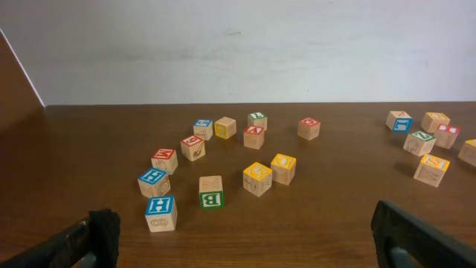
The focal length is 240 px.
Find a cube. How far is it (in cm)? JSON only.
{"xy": [433, 166], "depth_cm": 33.9}
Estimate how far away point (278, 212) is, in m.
0.309
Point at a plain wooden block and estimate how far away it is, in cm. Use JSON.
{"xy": [420, 141], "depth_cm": 40.0}
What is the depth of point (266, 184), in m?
0.337
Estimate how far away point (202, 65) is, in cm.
57.8
